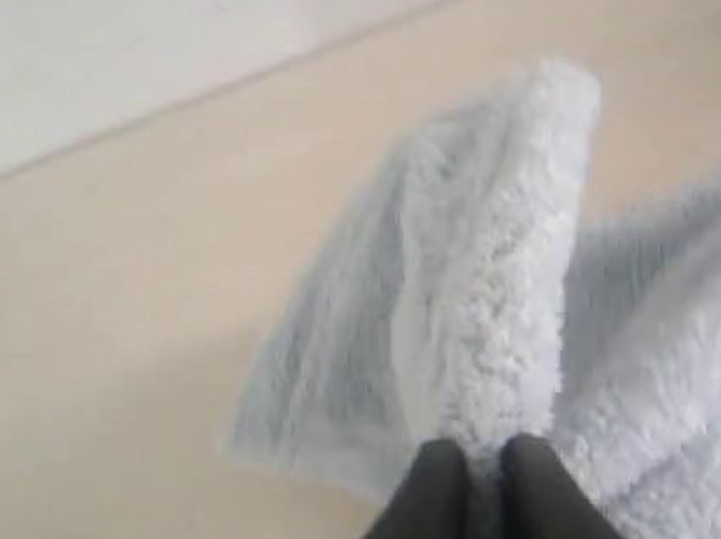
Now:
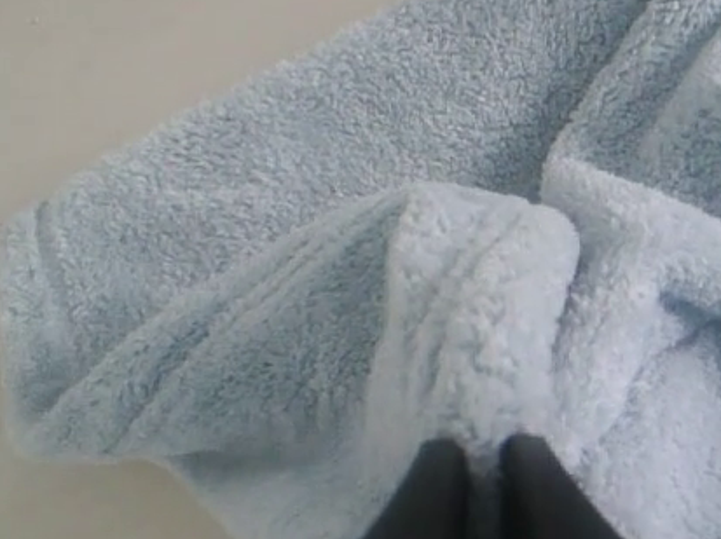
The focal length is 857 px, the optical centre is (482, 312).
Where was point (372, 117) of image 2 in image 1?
hidden
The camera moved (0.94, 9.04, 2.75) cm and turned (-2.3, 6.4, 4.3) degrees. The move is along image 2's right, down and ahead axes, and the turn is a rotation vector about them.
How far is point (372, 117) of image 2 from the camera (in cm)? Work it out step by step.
In image 1: hidden, so can't triangulate
Depth by eye ≈ 26.4 cm
